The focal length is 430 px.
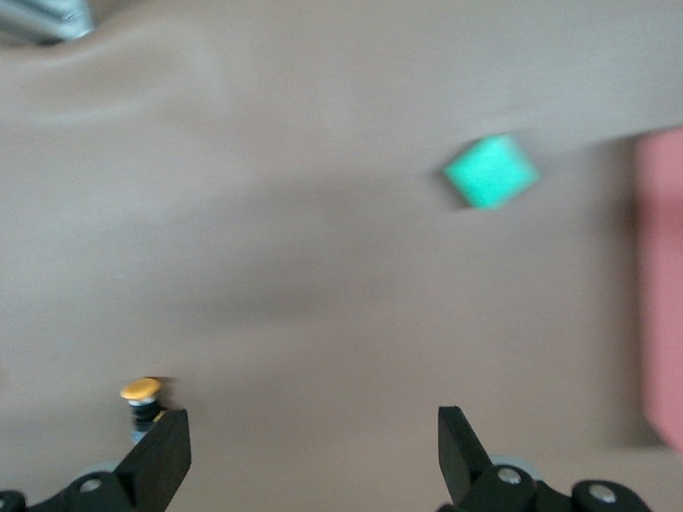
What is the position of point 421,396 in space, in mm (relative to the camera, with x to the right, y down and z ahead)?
(90, 157, 469)

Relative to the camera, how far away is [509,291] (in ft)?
1.412

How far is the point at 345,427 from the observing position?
49.0 cm

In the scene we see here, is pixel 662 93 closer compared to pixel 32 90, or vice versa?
pixel 662 93

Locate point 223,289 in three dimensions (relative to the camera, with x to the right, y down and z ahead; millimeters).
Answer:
(-131, 37, 472)

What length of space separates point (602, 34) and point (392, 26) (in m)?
0.184

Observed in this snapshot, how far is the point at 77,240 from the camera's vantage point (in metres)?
0.481

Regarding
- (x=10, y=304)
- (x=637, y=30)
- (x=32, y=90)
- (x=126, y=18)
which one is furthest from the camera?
(x=10, y=304)

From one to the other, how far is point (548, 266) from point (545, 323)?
6.0 centimetres

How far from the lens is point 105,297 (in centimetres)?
49.3

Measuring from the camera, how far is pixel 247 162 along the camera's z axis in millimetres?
438

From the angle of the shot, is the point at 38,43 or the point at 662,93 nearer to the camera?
the point at 662,93

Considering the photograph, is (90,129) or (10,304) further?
(10,304)

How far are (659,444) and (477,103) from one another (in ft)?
1.326

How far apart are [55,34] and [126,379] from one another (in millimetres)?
384

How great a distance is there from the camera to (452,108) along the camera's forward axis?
40.0cm

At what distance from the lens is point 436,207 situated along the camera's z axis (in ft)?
1.385

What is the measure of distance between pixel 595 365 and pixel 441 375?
0.158m

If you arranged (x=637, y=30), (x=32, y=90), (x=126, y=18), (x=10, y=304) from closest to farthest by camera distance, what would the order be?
(x=637, y=30), (x=126, y=18), (x=32, y=90), (x=10, y=304)

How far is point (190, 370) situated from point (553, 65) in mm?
496

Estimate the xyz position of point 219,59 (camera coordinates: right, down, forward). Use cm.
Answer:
(-12.1, -19.5, 41.9)

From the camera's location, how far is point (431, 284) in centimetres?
44.0

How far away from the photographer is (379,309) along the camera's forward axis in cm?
45.3
